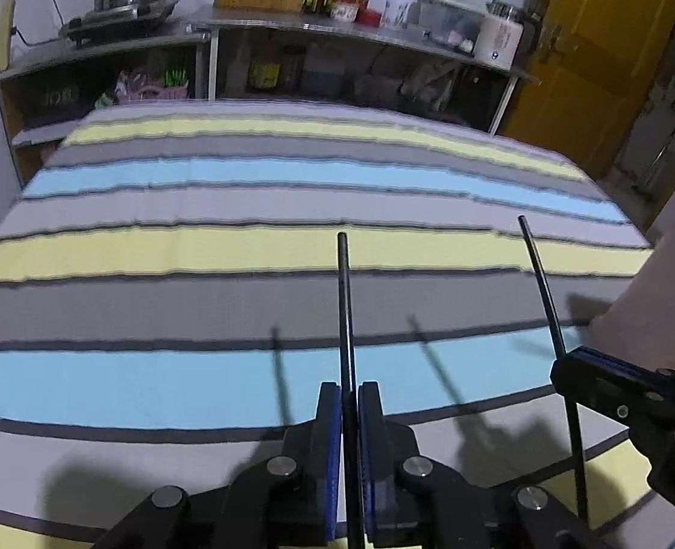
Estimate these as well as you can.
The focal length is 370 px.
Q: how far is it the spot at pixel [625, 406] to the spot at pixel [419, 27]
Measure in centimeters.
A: 155.6
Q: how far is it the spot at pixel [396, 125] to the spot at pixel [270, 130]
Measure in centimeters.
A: 16.6
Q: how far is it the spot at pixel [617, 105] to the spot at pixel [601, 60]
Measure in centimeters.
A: 32.2
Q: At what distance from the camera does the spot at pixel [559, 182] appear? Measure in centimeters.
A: 46.0
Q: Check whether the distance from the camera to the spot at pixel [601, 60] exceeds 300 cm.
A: Nope
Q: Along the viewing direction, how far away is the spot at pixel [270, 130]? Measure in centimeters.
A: 38.2
